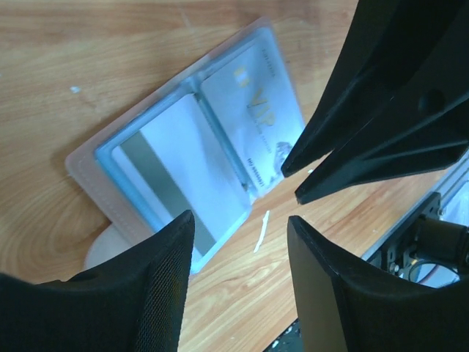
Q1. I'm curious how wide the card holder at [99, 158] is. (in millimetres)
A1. 95mm, roughly.

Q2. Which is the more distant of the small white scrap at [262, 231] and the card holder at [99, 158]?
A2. Looks like the small white scrap.

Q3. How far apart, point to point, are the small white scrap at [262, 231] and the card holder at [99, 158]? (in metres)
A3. ~0.140m

